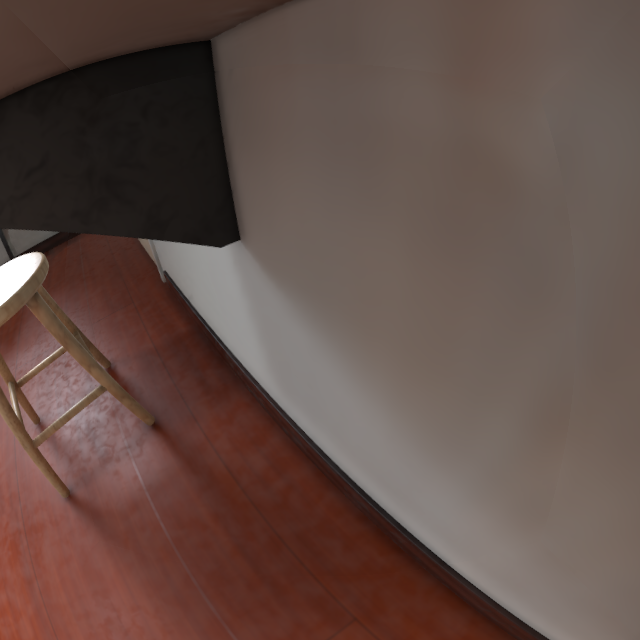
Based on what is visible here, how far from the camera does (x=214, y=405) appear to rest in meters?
0.759

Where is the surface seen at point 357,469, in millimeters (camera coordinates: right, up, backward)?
(60, -238, -480)

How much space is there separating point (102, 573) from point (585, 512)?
0.787 metres

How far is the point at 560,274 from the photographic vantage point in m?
0.131

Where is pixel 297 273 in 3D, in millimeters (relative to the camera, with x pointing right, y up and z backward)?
(-24, 49, -341)

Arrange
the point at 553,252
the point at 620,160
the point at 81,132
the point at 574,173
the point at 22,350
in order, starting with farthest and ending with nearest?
1. the point at 22,350
2. the point at 81,132
3. the point at 553,252
4. the point at 574,173
5. the point at 620,160

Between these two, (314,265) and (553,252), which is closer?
(553,252)

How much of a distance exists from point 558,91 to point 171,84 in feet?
1.115

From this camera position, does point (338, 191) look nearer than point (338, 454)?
Yes

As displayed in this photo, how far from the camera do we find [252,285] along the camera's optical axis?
0.461m

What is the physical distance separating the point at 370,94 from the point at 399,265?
0.117 meters

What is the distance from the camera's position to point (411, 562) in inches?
18.10

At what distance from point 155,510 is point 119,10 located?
76.4 centimetres

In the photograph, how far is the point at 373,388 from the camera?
1.071 ft

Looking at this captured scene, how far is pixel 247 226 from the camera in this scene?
0.385 m

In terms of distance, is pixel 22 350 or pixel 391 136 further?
pixel 22 350

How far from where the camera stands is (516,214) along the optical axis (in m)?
0.137

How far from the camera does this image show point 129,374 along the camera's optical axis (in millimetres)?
842

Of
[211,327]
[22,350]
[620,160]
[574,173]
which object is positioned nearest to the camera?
[620,160]

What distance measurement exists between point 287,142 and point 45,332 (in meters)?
1.361

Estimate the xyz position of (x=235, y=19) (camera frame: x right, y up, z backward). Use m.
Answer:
(-0.072, 0.255, -0.187)

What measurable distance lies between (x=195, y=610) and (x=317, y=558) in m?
0.254

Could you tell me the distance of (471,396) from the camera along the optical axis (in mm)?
219
